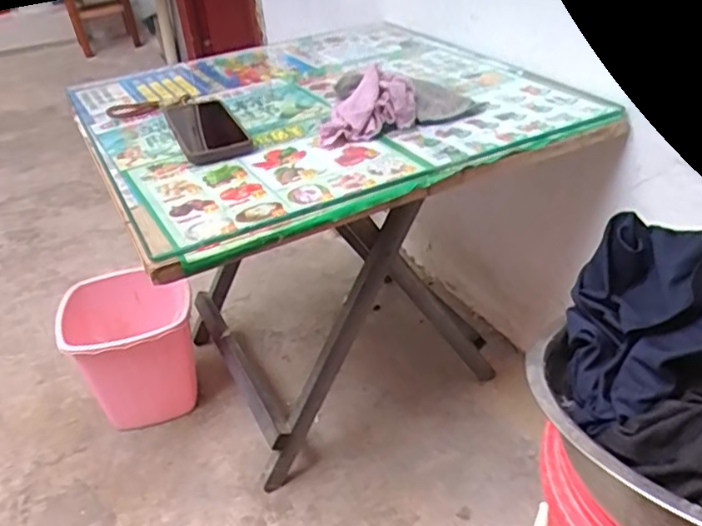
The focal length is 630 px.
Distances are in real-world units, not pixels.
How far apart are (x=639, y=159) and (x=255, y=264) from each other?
0.79 metres

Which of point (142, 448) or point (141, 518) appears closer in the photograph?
point (141, 518)

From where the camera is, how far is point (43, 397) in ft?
3.68

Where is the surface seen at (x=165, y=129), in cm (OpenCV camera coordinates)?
(-23.6, -17.0, 79.9)

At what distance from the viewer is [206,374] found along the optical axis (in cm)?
120.2

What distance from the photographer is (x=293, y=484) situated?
3.089ft

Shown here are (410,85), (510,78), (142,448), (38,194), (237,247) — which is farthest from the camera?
(38,194)

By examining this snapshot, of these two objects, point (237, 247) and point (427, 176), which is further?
point (427, 176)

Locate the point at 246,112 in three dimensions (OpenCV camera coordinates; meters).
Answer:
(-0.139, -0.200, 0.834)

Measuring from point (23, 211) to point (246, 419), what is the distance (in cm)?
97.3

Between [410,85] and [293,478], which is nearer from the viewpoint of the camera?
[410,85]

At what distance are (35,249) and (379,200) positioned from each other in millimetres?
1163

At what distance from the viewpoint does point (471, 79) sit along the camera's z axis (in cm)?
89.0

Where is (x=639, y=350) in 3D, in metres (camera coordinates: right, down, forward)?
(0.213, 0.065, 0.464)

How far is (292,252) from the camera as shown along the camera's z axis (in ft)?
4.56

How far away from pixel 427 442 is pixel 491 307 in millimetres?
320

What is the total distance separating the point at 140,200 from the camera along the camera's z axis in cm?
66.3

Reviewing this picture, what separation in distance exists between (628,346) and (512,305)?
0.67m

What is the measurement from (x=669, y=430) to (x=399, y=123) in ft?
1.50

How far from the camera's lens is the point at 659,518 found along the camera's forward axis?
1.335 ft

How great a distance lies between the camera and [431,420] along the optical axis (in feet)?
3.39

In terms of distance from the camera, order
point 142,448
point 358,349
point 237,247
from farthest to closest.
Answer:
1. point 358,349
2. point 142,448
3. point 237,247

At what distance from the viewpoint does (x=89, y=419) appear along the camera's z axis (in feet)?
3.53
